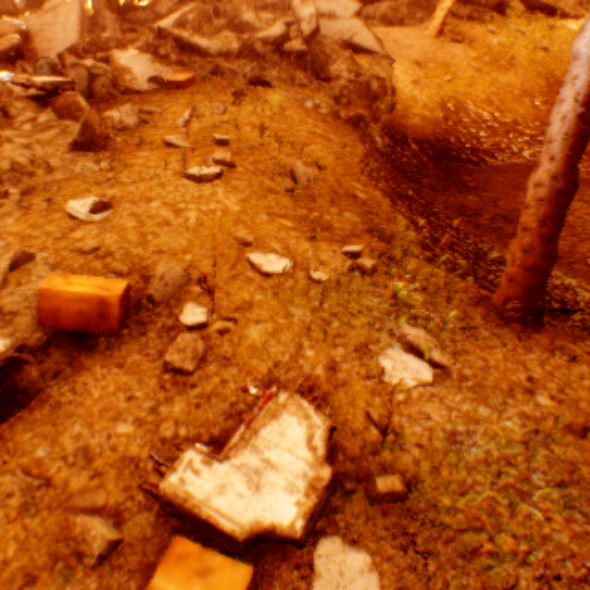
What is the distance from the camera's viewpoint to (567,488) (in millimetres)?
4286

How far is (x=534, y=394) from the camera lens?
200 inches

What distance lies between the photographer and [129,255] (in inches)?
249

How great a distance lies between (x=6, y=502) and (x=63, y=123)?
23.5ft

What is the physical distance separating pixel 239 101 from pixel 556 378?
7.74 metres

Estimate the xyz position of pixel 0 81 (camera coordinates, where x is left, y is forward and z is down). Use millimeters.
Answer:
(5867, 10857, -4261)

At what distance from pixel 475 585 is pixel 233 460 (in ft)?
5.22

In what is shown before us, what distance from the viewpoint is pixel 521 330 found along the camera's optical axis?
233 inches

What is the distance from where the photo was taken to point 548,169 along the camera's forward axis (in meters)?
6.05

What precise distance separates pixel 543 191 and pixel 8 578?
563 cm

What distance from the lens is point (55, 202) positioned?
7.32m

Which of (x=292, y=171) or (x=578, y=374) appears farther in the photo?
(x=292, y=171)

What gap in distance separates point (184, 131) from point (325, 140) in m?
2.63

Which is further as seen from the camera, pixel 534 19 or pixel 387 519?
pixel 534 19

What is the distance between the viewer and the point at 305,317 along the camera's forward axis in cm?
559

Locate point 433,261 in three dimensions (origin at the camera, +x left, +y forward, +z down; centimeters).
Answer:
(-192, 833, -54)

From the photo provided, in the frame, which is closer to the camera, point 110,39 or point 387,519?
point 387,519

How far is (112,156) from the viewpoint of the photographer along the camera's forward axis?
8410 mm

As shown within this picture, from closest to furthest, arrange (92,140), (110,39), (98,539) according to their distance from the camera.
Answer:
(98,539), (92,140), (110,39)

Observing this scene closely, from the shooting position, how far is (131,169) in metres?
8.06

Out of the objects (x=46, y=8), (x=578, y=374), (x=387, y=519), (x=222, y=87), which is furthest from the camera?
(x=46, y=8)

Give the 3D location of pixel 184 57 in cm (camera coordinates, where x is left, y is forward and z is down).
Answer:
(256, 1267, -549)

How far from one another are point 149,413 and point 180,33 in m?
10.6
